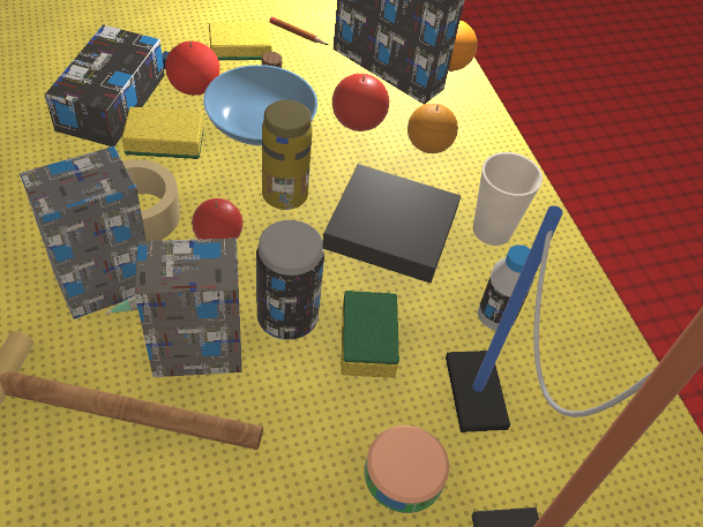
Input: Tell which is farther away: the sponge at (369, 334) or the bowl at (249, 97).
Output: bowl
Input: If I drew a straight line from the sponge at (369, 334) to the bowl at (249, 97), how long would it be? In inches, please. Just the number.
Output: 18.0
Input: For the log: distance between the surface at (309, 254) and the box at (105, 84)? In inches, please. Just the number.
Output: 17.3
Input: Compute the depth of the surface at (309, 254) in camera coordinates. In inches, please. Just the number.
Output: 32.2
